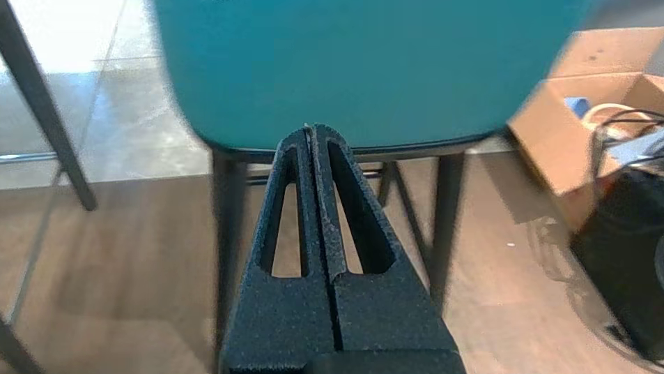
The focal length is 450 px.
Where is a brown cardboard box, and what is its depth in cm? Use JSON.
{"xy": [597, 72], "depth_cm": 110.3}
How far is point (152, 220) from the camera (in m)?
1.071
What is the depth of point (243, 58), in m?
0.341
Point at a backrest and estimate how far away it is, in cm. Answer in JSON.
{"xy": [365, 18], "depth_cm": 31.0}
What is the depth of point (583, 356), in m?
0.839
